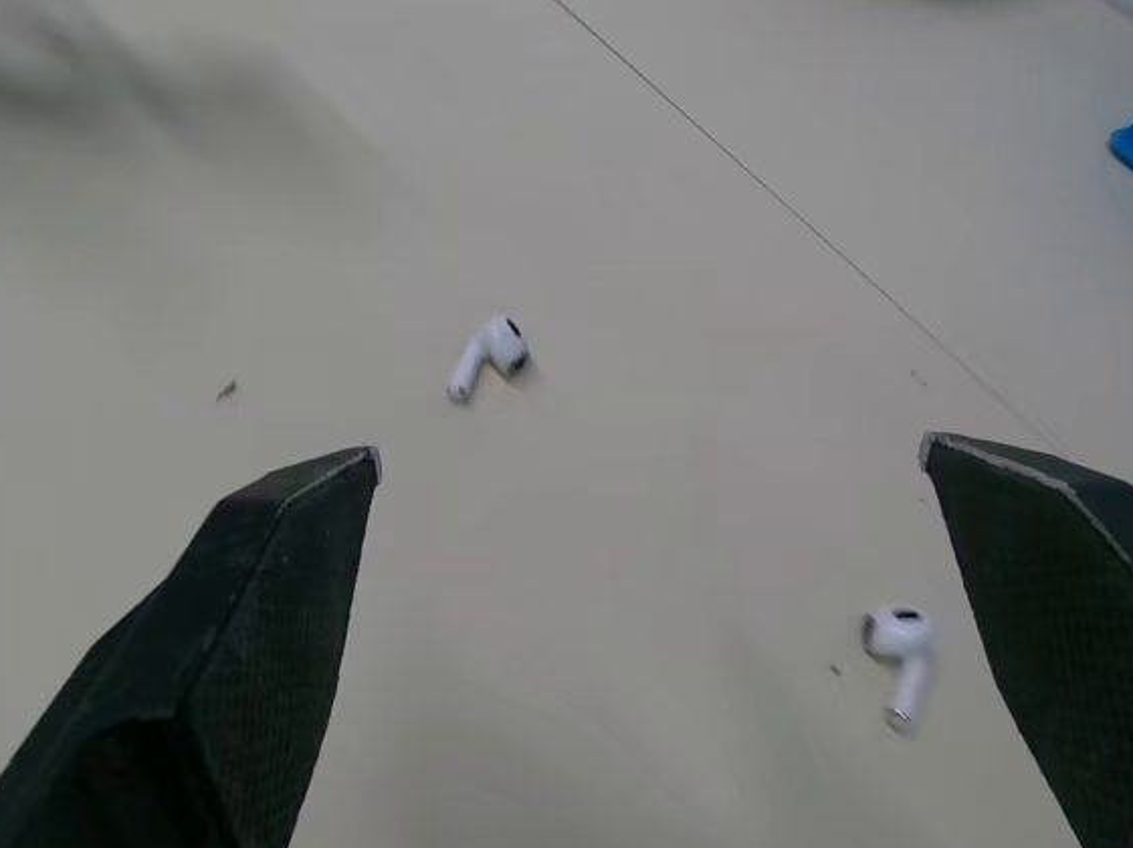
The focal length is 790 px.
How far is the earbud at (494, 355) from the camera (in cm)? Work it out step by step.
Physical size ≈ 2.9 cm
Edge pixels: (451, 399), (520, 330)
Size in pixels = √((520 − 451)² + (399 − 330)²) = 98 px
Depth = focal length × physical size / size in pixels = 790 × 2.9 / 98 = 23.4 cm
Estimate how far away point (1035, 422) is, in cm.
28.1
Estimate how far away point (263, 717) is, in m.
0.066
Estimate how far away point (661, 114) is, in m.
0.348
